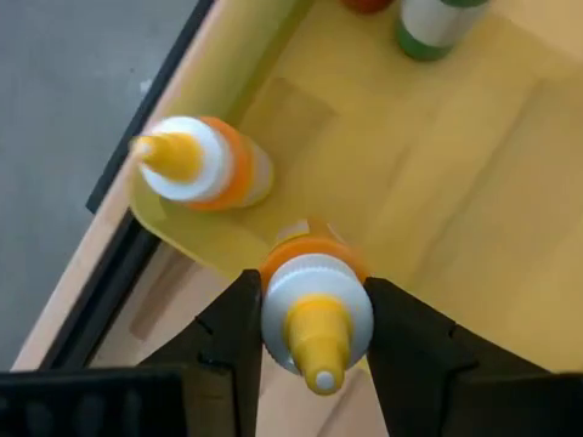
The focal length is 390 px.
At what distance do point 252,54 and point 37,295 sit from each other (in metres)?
1.264

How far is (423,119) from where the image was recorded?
21.1 centimetres

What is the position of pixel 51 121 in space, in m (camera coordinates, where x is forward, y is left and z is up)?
(1.128, 0.704, 0.283)

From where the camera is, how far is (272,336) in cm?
8.9

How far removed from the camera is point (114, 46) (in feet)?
3.590

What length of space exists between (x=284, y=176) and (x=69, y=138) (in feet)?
3.704

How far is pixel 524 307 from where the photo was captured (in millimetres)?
210

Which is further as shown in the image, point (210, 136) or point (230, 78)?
point (230, 78)

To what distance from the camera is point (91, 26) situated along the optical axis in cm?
110.1

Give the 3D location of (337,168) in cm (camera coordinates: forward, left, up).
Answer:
(21.6, -2.5, 2.7)

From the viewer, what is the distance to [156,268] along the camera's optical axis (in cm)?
22.7

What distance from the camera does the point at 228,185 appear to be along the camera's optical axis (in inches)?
5.21

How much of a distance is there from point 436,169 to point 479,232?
0.133 ft

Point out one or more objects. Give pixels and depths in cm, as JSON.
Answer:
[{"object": "food coloring bottle", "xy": [313, 311], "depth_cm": 8.3}, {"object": "matching bottle", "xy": [198, 166], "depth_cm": 12.0}]

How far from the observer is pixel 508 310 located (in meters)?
0.211

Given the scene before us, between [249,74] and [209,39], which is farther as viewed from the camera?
[249,74]

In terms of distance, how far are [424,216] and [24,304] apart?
4.358ft

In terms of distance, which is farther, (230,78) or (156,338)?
(156,338)
